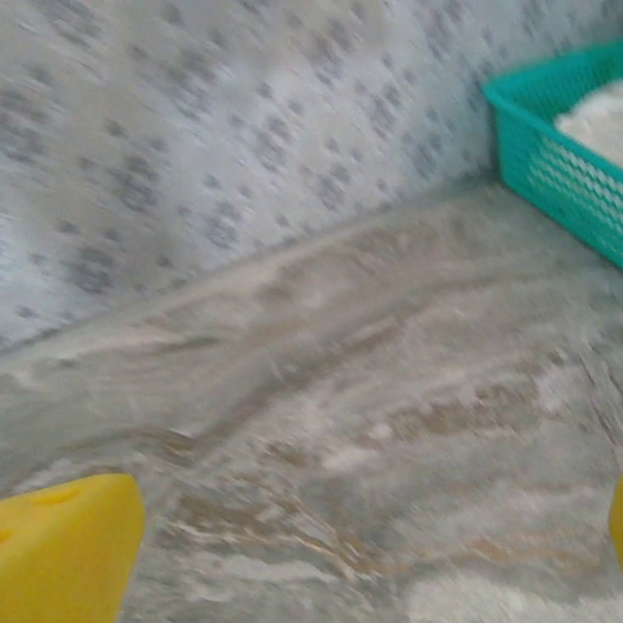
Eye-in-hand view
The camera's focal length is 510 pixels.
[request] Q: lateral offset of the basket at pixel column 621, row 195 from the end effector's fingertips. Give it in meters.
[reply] right 0.207 m
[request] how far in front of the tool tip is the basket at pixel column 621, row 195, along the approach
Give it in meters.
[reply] approximately 0.358 m
